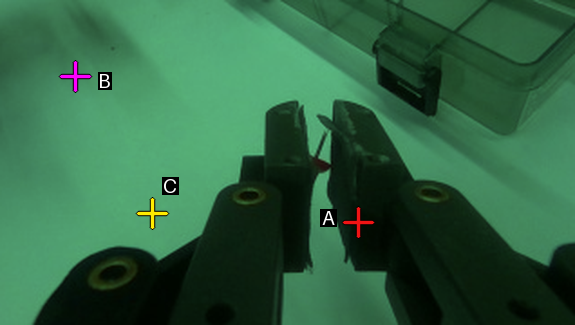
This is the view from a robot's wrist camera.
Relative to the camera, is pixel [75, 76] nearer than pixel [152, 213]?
nope

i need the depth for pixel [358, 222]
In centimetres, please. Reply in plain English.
8.1 cm from the camera.

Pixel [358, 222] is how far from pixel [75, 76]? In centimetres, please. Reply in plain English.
It comes to 22.5 cm.

